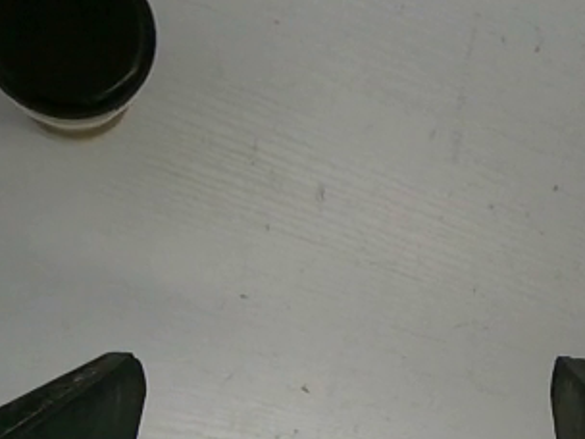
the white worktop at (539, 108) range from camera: 33.7 centimetres
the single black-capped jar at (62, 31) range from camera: 18.4 centimetres
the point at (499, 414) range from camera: 33.6 centimetres
